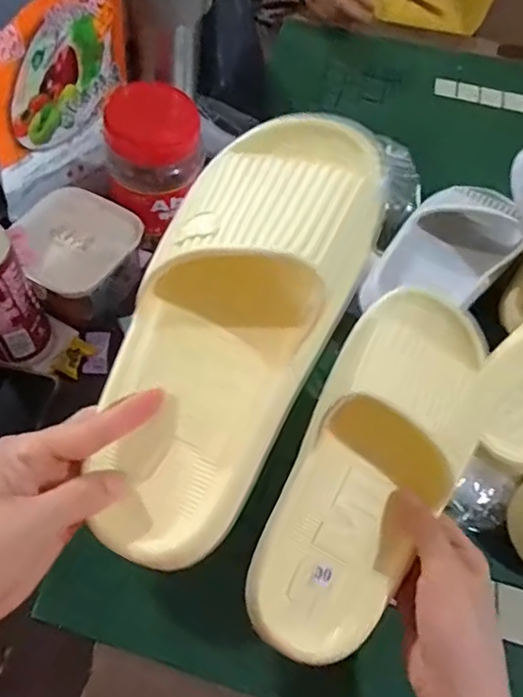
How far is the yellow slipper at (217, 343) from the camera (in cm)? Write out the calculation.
Opposite edges: (339, 118), (113, 551)
Actual span across the line of sight: about 24.6 cm
Apparent span = sqrt((339 - 113)^2 + (551 - 118)^2) = 488 px
Focal length: about 560 px
Depth = focal length * actual span / apparent span = 560 * 24.6 / 488 = 28.2 cm
